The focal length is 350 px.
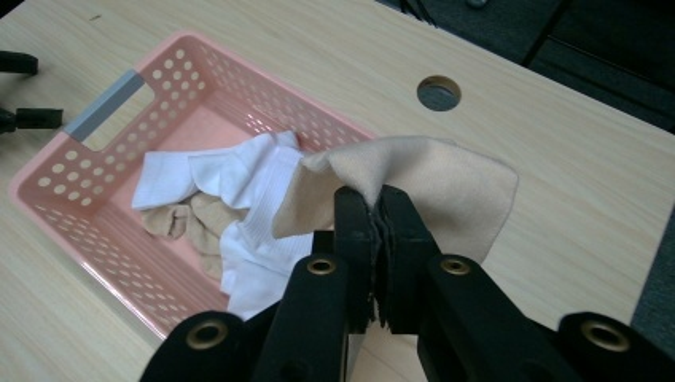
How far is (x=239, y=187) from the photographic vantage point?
12.31 inches

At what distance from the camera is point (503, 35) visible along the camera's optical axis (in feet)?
3.913

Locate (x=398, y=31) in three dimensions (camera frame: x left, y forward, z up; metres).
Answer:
(-0.076, 0.423, 0.196)

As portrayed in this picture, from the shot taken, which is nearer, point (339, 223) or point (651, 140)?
point (339, 223)

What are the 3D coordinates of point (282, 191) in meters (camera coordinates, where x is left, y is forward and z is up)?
(0.051, 0.324, -0.001)

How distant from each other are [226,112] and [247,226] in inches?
6.22

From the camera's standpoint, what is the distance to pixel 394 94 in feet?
1.279

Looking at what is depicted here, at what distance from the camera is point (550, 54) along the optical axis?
1.176m

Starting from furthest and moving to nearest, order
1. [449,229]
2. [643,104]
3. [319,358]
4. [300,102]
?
[643,104]
[300,102]
[449,229]
[319,358]

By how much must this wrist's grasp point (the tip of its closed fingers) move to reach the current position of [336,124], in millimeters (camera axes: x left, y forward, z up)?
(9, 180, 62)

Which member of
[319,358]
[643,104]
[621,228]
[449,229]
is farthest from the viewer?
[643,104]

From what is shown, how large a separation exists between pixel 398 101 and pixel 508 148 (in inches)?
4.97

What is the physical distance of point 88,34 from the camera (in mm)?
452

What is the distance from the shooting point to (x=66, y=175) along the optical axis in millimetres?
303

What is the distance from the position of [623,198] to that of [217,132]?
0.419m

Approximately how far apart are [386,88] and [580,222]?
0.782ft

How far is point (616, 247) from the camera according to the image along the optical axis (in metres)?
0.318

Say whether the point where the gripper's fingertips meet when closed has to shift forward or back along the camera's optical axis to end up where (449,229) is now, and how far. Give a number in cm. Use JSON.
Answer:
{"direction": "forward", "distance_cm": 4.3}

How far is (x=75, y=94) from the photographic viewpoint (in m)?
0.419

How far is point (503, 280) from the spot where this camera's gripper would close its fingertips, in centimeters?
25.7

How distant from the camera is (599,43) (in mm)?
1174

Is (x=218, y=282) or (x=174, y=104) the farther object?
(x=174, y=104)

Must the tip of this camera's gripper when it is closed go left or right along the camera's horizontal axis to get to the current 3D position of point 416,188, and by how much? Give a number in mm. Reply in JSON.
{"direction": "right", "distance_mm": 23}

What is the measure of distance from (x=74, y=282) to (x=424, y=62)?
432mm

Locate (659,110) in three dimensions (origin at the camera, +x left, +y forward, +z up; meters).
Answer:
(-1.018, 1.084, 0.252)

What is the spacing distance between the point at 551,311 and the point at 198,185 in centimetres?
33.4

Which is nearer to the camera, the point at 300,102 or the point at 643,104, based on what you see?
the point at 300,102
